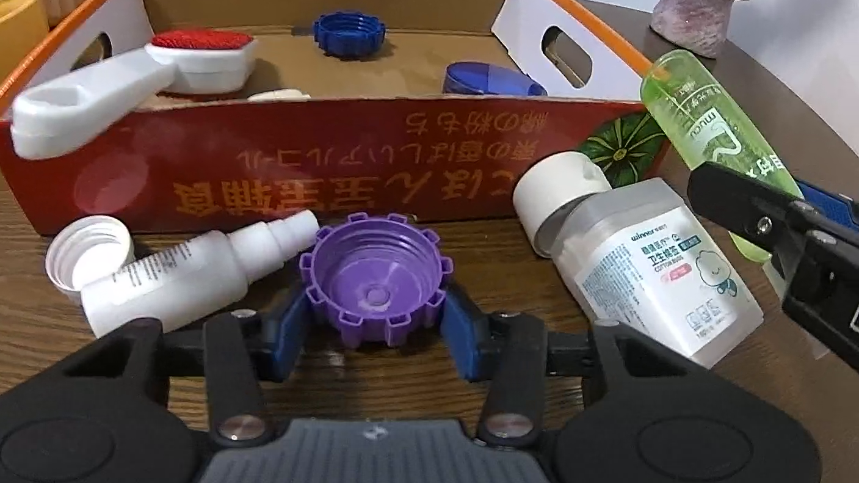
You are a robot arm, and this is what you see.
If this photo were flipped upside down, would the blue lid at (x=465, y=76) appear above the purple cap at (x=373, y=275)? No
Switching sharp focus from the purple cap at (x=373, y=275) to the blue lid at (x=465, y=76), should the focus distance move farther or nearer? Farther
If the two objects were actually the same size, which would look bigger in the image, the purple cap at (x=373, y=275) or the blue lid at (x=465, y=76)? The purple cap
